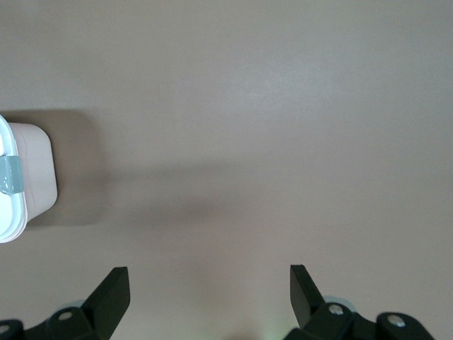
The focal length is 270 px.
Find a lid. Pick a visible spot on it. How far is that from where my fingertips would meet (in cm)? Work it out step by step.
Where the fingertips would meet: pixel (210, 270), depth ≈ 16.4 cm
Lid: pixel (13, 209), depth ≈ 47.8 cm
Forward = object depth − fingertip depth = 47.8 − 16.4 = 31.4 cm
Right of the fingertips ≈ -36.9 cm
Down from the fingertips ≈ 0.8 cm
Distance = √(forward² + right² + down²) = √(31.4² + (-36.9)² + 0.8²) = 48.5 cm
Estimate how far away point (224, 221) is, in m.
0.63
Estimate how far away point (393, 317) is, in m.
0.10
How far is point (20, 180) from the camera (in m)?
0.48
